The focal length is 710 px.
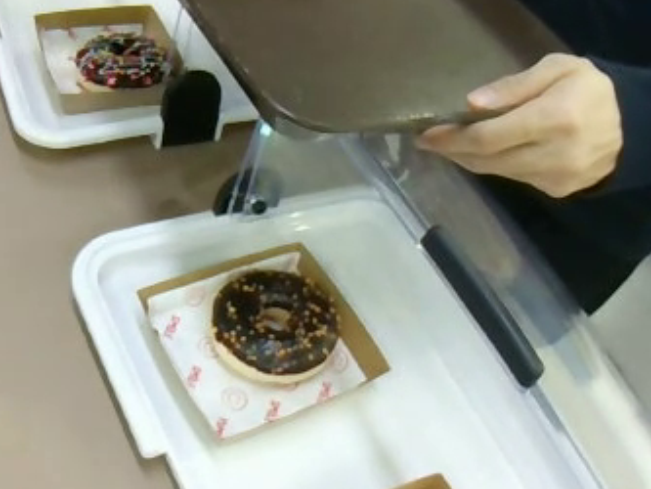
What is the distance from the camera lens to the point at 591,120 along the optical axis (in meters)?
0.395

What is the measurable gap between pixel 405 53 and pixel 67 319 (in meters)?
0.302

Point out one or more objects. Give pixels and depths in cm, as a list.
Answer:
- white display case (131, 282): 50.8 cm
- chocolate donut (274, 321): 50.3 cm

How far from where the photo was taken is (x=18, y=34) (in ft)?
2.207

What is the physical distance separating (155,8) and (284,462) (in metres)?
0.505

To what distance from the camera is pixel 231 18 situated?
16.60 inches

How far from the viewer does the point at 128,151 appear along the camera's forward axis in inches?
24.31

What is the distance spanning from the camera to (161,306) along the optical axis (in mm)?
505

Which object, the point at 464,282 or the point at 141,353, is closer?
the point at 464,282

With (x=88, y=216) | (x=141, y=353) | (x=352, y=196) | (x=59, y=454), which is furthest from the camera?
(x=352, y=196)

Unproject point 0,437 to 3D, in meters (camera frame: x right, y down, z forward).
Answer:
(-0.212, 0.123, 0.416)

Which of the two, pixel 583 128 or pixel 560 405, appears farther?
pixel 560 405

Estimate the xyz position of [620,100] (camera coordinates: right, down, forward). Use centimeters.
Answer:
(18.2, -9.2, 40.7)

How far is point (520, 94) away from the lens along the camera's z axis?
400mm

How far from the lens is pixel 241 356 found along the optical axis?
478 mm

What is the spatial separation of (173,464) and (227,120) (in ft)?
1.128

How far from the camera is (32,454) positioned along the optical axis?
16.35 inches

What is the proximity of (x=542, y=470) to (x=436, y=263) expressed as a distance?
0.257 metres
